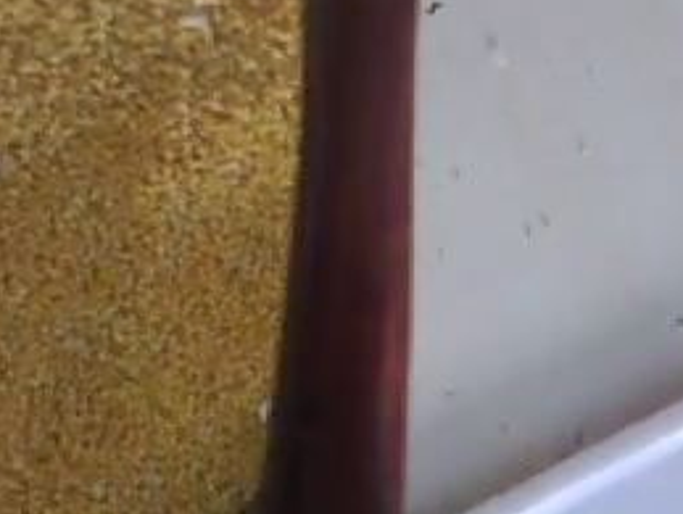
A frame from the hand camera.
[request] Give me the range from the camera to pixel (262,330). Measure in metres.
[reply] 0.214 m
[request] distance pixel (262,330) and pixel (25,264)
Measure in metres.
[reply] 0.040 m
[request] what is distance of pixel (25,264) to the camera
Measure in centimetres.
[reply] 20.9 cm
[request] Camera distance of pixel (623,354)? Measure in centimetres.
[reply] 32.0 cm
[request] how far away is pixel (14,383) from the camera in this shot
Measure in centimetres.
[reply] 21.0 cm
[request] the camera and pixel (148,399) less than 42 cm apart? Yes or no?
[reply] yes
